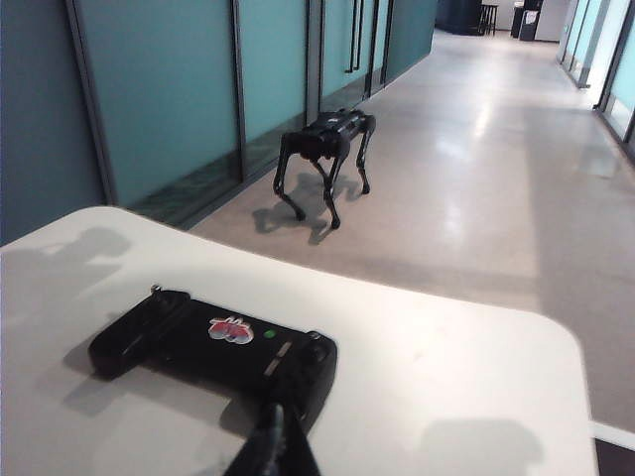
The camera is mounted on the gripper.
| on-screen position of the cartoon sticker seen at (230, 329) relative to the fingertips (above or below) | Above. |
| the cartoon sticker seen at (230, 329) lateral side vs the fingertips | Left. |
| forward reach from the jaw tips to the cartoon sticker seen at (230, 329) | 11 inches. |
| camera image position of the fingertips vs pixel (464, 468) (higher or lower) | Higher. |
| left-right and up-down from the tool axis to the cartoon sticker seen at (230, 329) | 4 inches to the left; 9 inches down. |
